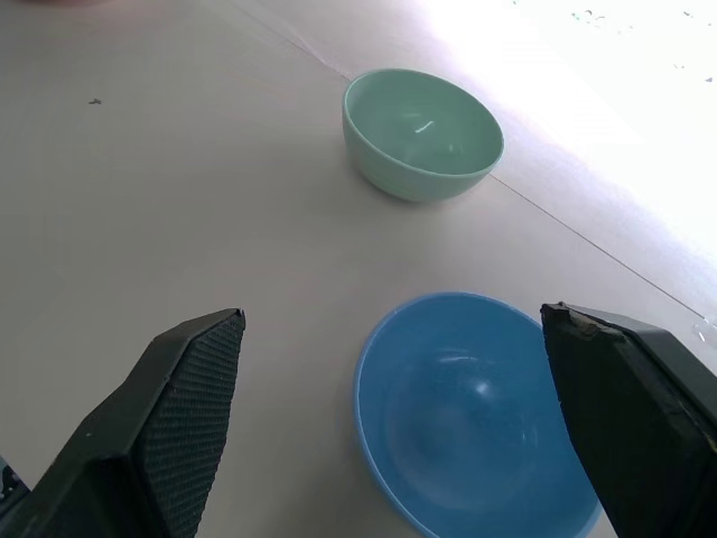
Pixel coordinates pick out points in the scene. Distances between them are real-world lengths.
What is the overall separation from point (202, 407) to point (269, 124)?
0.33m

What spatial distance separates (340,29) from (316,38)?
0.04m

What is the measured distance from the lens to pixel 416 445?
0.749 ft

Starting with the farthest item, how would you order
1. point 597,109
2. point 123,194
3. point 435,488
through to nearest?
point 597,109, point 123,194, point 435,488

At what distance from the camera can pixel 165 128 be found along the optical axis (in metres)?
0.34

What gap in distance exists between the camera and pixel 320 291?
28.5 centimetres

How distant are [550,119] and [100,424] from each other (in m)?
0.52

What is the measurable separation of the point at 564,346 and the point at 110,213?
0.29m

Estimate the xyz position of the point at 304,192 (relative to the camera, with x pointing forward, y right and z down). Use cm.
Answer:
(33.4, -3.7, -5.8)

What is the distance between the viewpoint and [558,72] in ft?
1.78

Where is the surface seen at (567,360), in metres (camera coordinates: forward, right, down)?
(0.088, 0.043, 0.018)

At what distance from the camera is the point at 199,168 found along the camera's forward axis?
0.32 metres

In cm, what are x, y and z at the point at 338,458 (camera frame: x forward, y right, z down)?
(22.4, -0.7, 9.7)

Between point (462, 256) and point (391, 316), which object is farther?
point (462, 256)

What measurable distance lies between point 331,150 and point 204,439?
1.034ft

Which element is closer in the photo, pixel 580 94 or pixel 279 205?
pixel 279 205

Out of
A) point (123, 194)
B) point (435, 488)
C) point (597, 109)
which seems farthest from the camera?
point (597, 109)

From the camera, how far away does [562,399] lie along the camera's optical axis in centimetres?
9.0

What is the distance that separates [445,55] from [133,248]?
407 millimetres

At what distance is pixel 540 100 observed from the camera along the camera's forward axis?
19.39 inches

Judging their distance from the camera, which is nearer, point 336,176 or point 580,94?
point 336,176

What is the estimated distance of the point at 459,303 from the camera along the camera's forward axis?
244mm

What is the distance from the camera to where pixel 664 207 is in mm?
427
